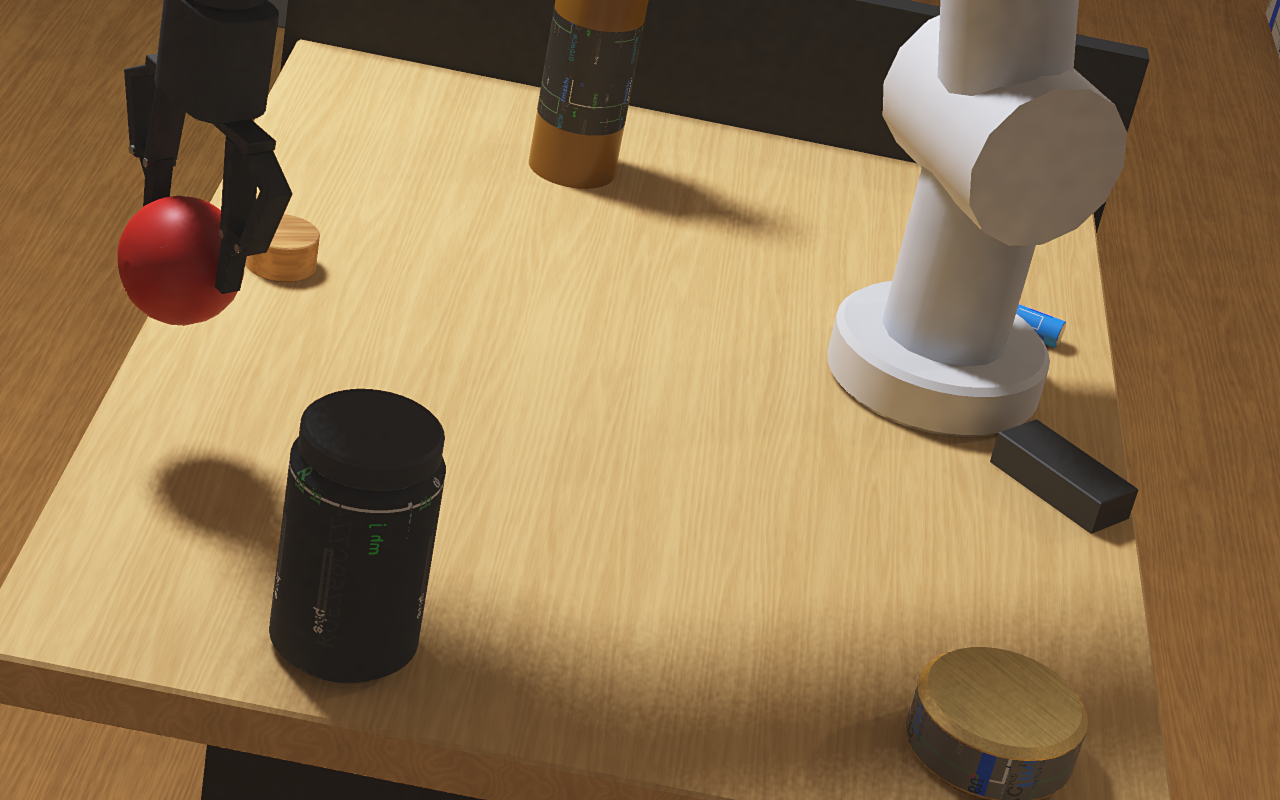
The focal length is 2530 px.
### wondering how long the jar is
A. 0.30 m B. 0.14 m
B

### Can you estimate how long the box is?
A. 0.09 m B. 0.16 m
A

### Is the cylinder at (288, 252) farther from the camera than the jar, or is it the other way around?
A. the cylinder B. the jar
A

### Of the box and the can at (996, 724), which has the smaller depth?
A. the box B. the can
B

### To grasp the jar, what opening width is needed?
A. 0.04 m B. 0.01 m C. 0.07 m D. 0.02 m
C

